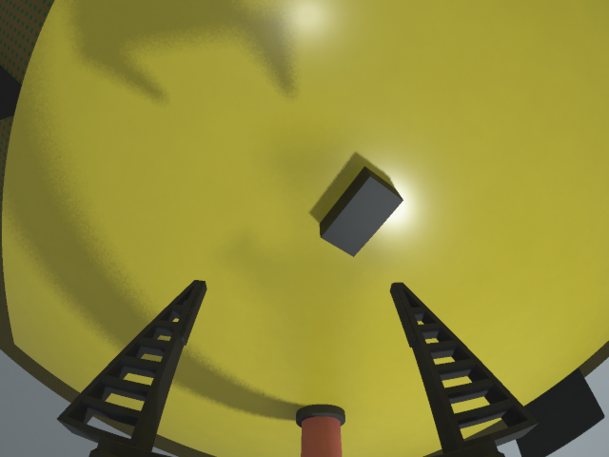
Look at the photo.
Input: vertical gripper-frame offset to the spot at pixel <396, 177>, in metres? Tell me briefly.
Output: Looks like 0.009 m up.
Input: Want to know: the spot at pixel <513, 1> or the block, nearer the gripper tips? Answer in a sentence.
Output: The block, it's closer.
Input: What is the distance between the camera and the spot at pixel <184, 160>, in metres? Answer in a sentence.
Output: The depth is 0.238 m.
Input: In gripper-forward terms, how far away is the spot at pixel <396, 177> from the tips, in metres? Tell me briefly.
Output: 0.133 m ahead.
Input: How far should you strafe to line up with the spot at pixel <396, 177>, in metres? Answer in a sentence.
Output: It's 0.084 m to the right.
